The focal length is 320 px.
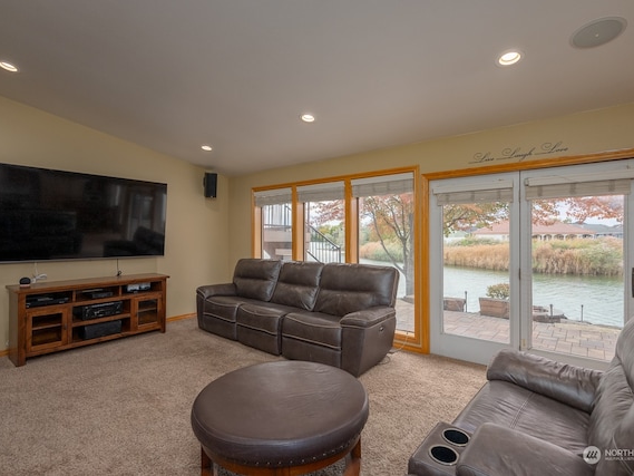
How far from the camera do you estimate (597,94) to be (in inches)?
97.6

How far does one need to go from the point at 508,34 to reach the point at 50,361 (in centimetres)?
484

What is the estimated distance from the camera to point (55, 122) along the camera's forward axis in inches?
150

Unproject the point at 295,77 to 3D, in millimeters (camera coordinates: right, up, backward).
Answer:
(-175, 1310, -2582)

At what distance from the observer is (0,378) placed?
286cm

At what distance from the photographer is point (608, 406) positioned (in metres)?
1.32

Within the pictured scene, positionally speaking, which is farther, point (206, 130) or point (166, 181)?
point (166, 181)

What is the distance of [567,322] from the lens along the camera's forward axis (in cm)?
289

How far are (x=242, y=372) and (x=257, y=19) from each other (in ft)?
7.32

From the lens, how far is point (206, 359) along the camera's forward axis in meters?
3.34

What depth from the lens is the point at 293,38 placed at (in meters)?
2.14

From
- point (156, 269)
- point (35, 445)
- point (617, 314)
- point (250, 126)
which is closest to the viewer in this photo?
point (35, 445)

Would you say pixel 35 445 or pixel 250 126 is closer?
pixel 35 445

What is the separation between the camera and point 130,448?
1.92m

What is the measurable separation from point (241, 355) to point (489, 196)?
10.2 ft

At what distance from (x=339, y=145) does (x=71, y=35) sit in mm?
2653

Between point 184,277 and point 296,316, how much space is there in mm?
2613

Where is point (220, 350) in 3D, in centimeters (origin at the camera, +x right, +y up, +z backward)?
(-111, -129, -361)

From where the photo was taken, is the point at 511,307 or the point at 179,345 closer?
the point at 511,307

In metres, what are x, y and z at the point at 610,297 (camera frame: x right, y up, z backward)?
(2.49, -0.50, -2.71)

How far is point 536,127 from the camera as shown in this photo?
9.63 ft

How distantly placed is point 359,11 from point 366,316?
2.33 metres

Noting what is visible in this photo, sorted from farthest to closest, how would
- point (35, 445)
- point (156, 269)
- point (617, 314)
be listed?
point (156, 269), point (617, 314), point (35, 445)
